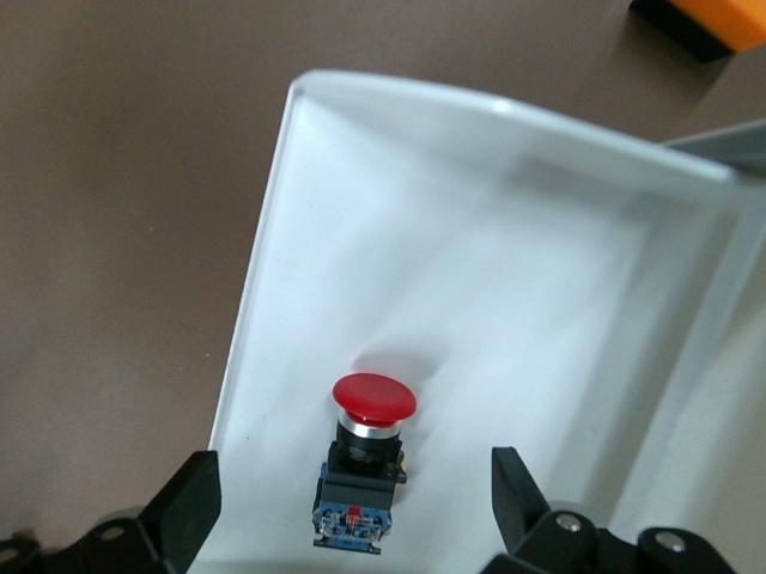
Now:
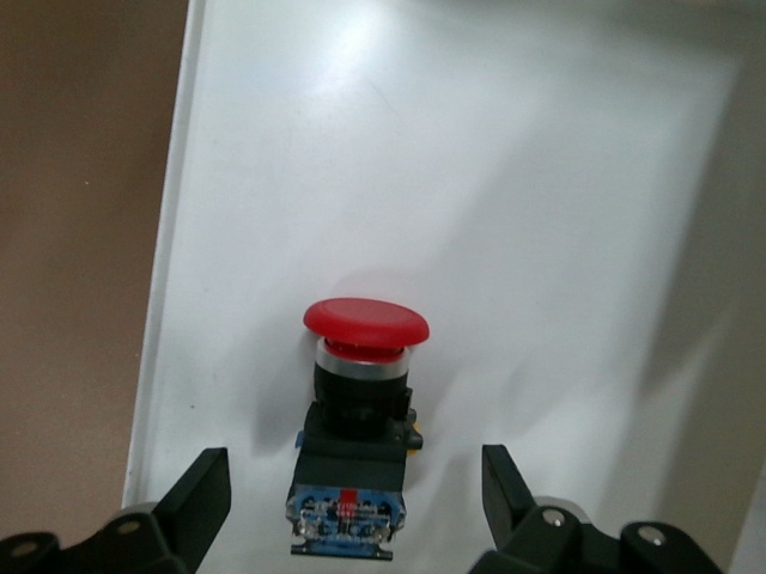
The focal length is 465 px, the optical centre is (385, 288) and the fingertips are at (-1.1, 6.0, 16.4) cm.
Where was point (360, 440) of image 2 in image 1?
[365, 476]
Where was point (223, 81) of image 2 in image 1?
[286, 221]
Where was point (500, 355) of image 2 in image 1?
[465, 420]
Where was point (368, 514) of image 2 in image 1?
[366, 523]
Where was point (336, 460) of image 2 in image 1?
[348, 488]
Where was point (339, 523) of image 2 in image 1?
[346, 527]
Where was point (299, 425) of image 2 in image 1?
[323, 457]
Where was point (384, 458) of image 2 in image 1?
[380, 489]
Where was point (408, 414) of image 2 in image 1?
[398, 457]
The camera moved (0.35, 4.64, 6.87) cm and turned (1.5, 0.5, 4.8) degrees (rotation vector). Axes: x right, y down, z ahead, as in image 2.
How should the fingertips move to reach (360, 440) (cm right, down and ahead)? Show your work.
Same point in image 1: (365, 476)
Lens distortion: small
With the camera's turn undone = (365, 476) rotated by (-1.5, -0.5, -4.8) degrees = (377, 492)
Disparity in y = 492 − 440 = 52 px
Pixels from centre = 492 − 288 = 204 px
Depth = (focal length × move down − pixels from centre × move ahead) ÷ disparity = (465 × 4.64 − 204 × 6.87) ÷ 52 = (2157.6 − 1401.48) ÷ 52 = 756.12 ÷ 52 = 14.5 cm
Right of the camera = (x − centre x) × depth ÷ focal length = (360 − 385) × 14.5 ÷ 465 = -0.8 cm
Down from the camera = (y − centre y) × depth ÷ focal length = (440 − 288) × 14.5 ÷ 465 = 4.7 cm
Offset = (right, down, depth) − fingertips = (-0.8, 4.7, 14.5) − (-1.1, 6.0, 16.4) = (0.3, -1.3, -1.9) cm
Between the fingers? maybe
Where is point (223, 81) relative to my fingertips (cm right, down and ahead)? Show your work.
Same point in image 1: (286, 221)
Lens distortion: small
With the camera's turn undone = (286, 221) rotated by (-1.5, -0.5, -4.8) degrees = (277, 242)
Disparity in y = 242 − 81 = 161 px
Pixels from centre = 242 − 288 = -46 px
Depth = (focal length × move down − pixels from centre × move ahead) ÷ disparity = (465 × 4.64 − (-46) × 6.87) ÷ 161 = (2157.6 − (-316.02)) ÷ 161 = 2473.62 ÷ 161 = 15.4 cm
Right of the camera = (x − centre x) × depth ÷ focal length = (223 − 385) × 15.4 ÷ 465 = -5.4 cm
Down from the camera = (y − centre y) × depth ÷ focal length = (81 − 288) × 15.4 ÷ 465 = -6.9 cm
Offset = (right, down, depth) − fingertips = (-5.4, -6.9, 15.4) − (-1.1, 6.0, 16.4) = (-4.3, -12.9, -1.0) cm
Between the fingers? no
